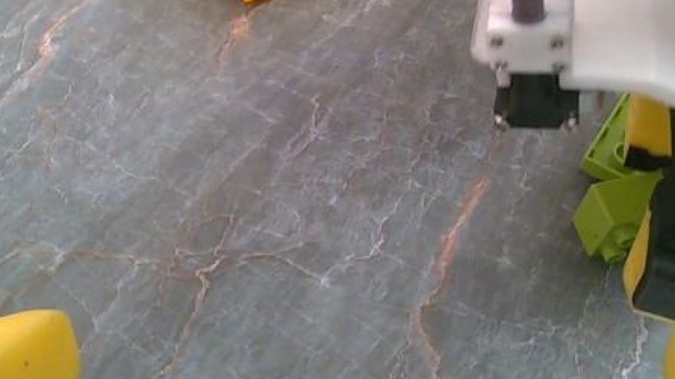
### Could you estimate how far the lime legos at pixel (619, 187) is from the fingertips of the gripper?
The lime legos at pixel (619, 187) is 18.4 centimeters away.

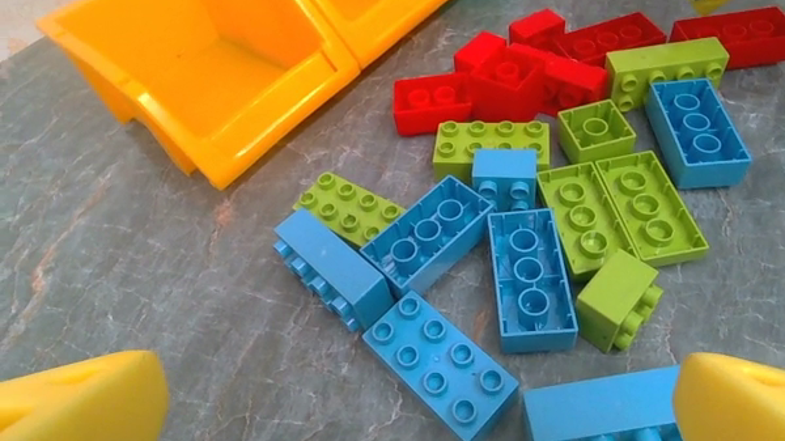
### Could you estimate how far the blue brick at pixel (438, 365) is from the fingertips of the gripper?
The blue brick at pixel (438, 365) is 12.8 centimeters away.

